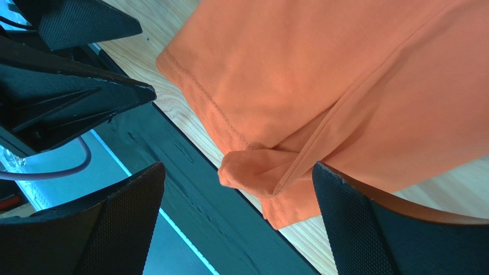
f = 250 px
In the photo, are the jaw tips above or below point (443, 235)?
above

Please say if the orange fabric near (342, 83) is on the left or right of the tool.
right

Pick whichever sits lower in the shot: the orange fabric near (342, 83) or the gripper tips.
the gripper tips

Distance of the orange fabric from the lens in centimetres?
16.8

